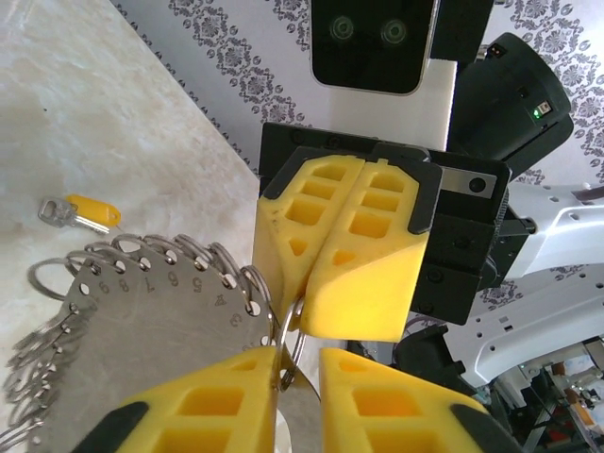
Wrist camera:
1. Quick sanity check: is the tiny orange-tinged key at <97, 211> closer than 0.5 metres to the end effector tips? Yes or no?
Yes.
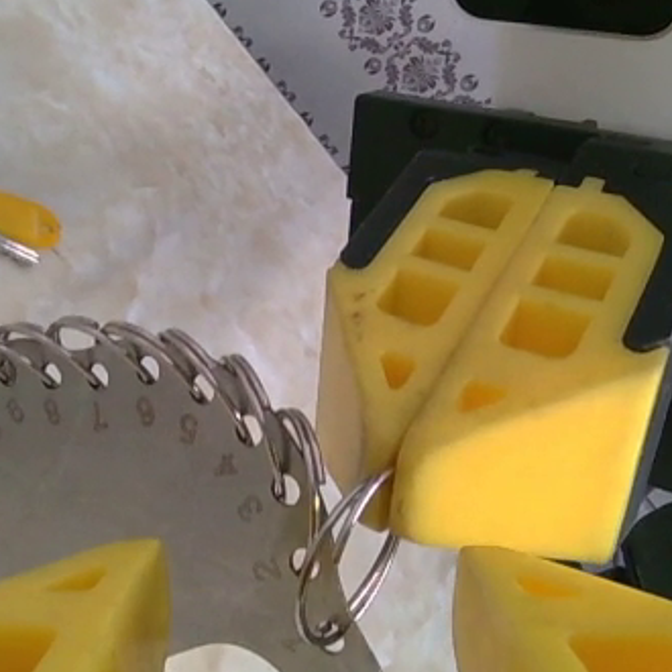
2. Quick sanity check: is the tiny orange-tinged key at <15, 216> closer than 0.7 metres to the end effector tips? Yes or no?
Yes.
